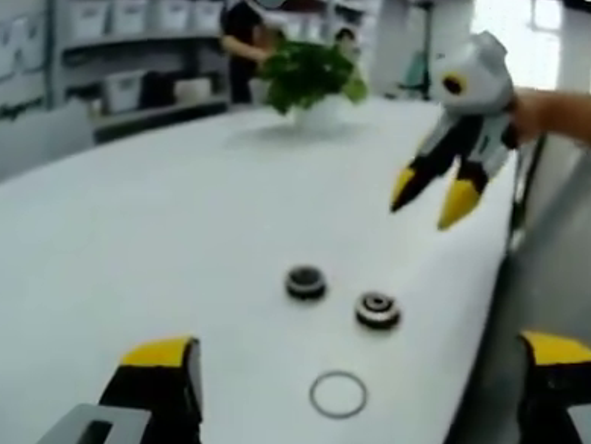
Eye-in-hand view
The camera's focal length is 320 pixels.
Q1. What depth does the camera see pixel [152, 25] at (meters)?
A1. Pixel [152, 25] sits about 1.799 m away.

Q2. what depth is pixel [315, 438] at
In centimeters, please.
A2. The camera is 19.5 cm from pixel [315, 438].

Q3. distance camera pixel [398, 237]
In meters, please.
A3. Approximately 0.428 m.

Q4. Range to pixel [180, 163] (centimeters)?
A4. About 74.8 cm.

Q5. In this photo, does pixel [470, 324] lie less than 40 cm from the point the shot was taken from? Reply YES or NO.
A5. YES

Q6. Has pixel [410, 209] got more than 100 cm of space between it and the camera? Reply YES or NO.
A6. NO

